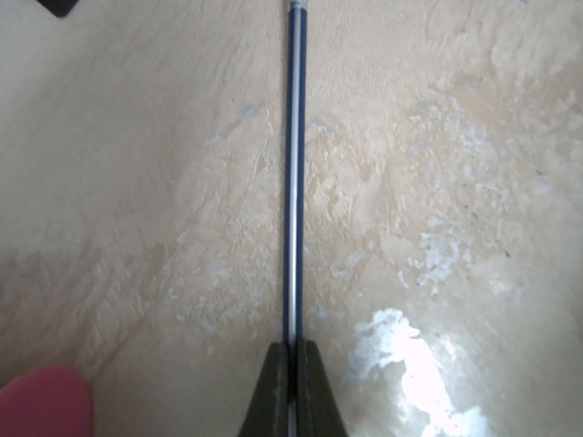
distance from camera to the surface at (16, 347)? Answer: Looks like 104 mm.
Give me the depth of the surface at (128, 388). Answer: The depth is 99 mm.
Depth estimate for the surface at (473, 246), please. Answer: 90 mm from the camera.
